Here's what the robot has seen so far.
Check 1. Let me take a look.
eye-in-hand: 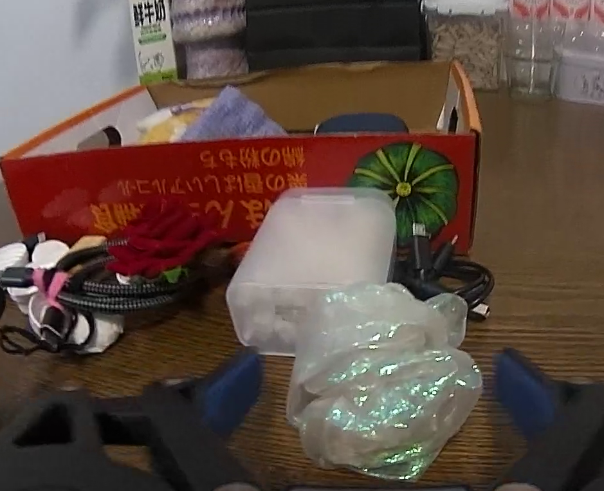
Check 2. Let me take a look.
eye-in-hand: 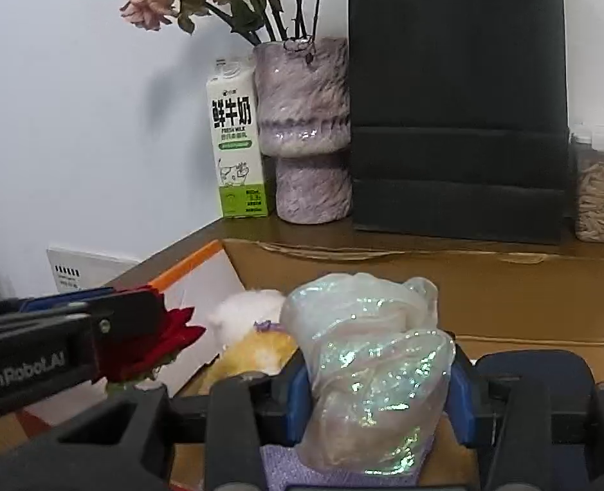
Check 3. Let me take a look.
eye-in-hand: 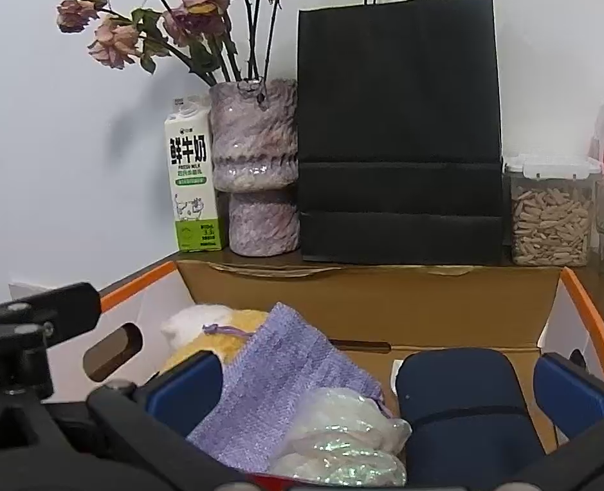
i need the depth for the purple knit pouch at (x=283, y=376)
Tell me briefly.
282 millimetres or so.
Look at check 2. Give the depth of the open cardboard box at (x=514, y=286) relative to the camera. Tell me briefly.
Estimated at 301 millimetres.
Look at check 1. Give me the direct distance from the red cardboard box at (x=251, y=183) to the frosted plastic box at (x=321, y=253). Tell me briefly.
Approximately 76 millimetres.
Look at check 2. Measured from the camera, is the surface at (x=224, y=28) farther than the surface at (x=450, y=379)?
Yes.
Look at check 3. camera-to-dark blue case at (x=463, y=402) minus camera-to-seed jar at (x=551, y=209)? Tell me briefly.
Close to -260 millimetres.
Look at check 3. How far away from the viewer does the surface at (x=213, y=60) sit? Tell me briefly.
Close to 610 millimetres.
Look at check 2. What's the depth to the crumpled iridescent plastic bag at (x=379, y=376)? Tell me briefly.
113 millimetres or so.
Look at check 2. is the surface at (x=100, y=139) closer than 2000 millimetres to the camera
Yes.
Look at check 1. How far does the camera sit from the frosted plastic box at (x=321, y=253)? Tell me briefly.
198 millimetres.
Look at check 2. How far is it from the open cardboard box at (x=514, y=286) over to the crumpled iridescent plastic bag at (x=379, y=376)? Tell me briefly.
Around 225 millimetres.
